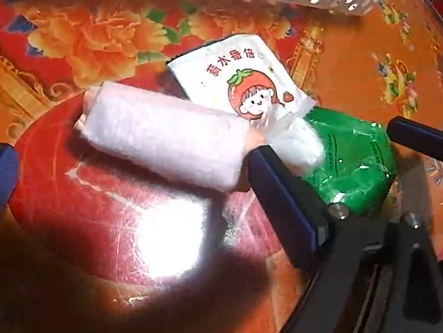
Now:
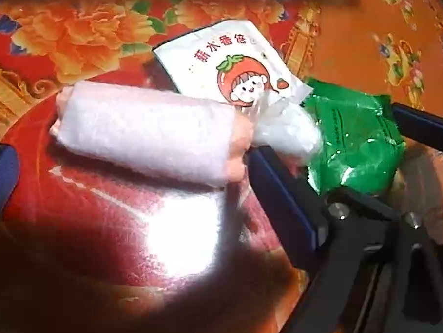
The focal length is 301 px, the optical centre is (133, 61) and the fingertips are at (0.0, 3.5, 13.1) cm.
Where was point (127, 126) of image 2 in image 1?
[150, 127]
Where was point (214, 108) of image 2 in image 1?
[227, 117]
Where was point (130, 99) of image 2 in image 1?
[152, 102]
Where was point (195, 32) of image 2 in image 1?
[208, 46]
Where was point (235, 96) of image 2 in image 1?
[244, 109]
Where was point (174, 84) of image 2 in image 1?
[187, 96]
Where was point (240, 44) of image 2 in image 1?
[249, 58]
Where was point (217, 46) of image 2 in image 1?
[228, 60]
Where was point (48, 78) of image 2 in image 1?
[65, 82]
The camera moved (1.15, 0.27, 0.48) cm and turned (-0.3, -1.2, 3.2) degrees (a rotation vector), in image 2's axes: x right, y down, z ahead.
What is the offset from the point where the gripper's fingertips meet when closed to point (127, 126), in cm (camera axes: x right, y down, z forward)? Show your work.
In image 1: (150, 127)
Lens distortion: small
Without the rotation = (150, 127) rotated by (0.3, 1.2, -3.2) degrees = (160, 124)
Disparity in x = 160 - 127 = 33 px
Pixels from centre = 160 - 133 = 27 px
Depth = (focal length * move right - pixels from centre * move ahead) / disparity = (301 * 1.15 - 27 * 0.48) / 33 = (346.15 - 12.96) / 33 = 333.19 / 33 = 10.1 cm
Right of the camera = (x - centre x) * depth / focal length = (127 - 133) * 10.1 / 301 = -0.2 cm
Down from the camera = (y - centre y) * depth / focal length = (126 - 61) * 10.1 / 301 = 2.2 cm
From the fingertips = (right, down, depth) - fingertips = (-0.2, 2.2, 10.1) - (0.0, 3.5, 13.1) = (-0.2, -1.3, -3.0) cm
Between the fingers? no
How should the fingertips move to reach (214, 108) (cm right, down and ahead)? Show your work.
In image 1: (227, 117)
Lens distortion: too large to triangulate
Estimated depth: about 11.4 cm
Right of the camera = (x - centre x) * depth / focal length = (214 - 133) * 11.4 / 301 = 3.1 cm
Down from the camera = (y - centre y) * depth / focal length = (108 - 61) * 11.4 / 301 = 1.8 cm
From the fingertips = (right, down, depth) - fingertips = (3.1, 1.8, 11.4) - (0.0, 3.5, 13.1) = (3.1, -1.7, -1.7) cm
Between the fingers? no
